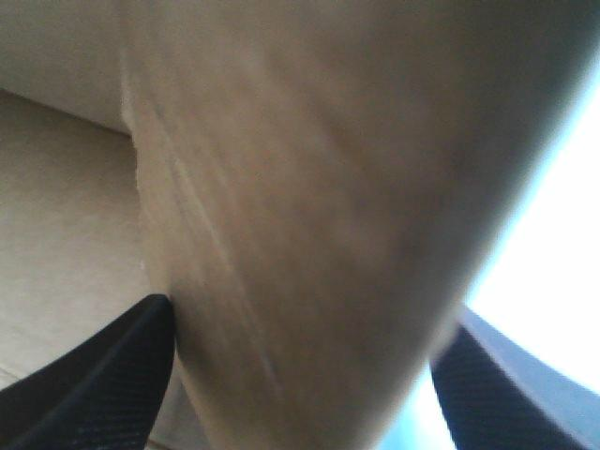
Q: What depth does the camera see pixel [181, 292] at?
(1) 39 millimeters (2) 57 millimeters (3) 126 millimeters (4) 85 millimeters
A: (3)
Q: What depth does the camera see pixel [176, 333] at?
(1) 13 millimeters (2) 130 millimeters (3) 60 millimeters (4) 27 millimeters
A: (2)
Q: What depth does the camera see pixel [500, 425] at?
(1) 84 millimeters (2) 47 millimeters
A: (1)
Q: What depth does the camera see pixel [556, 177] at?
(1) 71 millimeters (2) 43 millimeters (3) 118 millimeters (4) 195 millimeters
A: (4)
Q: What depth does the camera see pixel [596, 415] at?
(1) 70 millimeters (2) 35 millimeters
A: (1)
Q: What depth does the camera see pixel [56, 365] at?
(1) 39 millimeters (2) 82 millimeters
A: (2)
